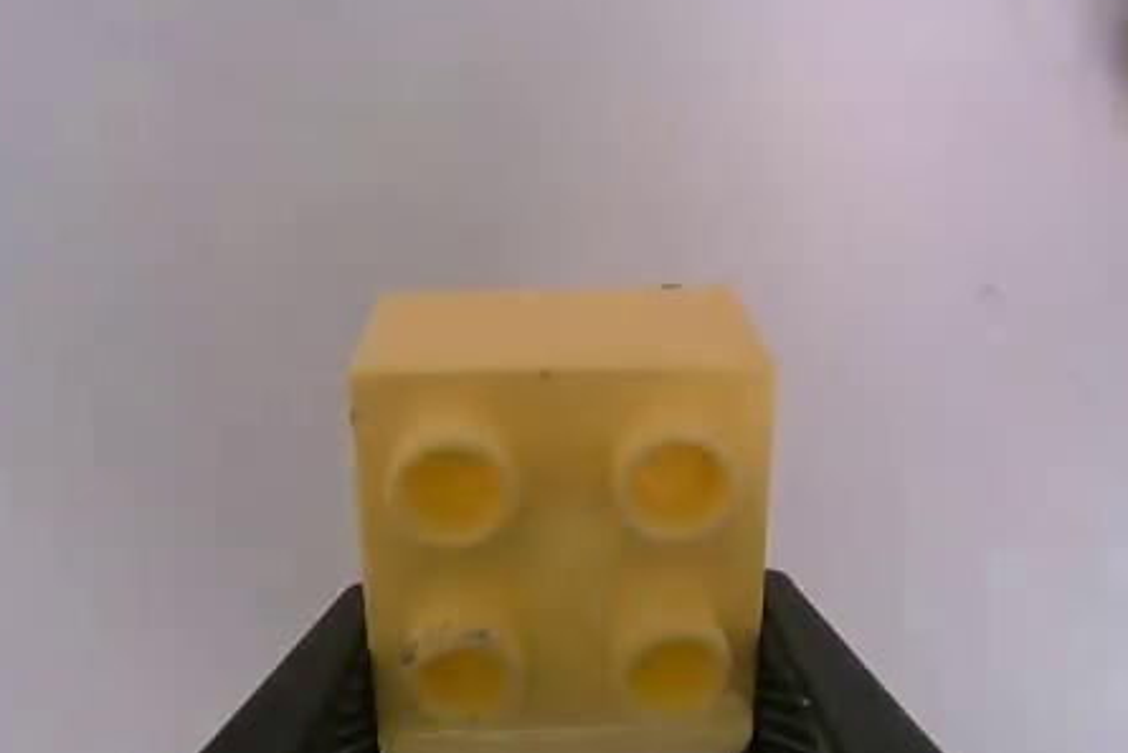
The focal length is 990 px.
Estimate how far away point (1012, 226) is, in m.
0.17
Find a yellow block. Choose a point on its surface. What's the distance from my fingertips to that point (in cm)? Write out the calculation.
Where the fingertips would meet: pixel (566, 632), depth ≈ 9.5 cm
Yellow block: pixel (566, 447), depth ≈ 8.0 cm
Ahead = object depth − fingertip depth = 8.0 − 9.5 = -1.5 cm
Right of the fingertips ≈ 0.0 cm
Down from the fingertips ≈ -2.0 cm
Total distance = √(ahead² + right² + down²) = √((-1.5)² + 0.0² + (-2.0)²) = 2.5 cm
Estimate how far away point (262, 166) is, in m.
0.18
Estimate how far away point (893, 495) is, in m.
0.19
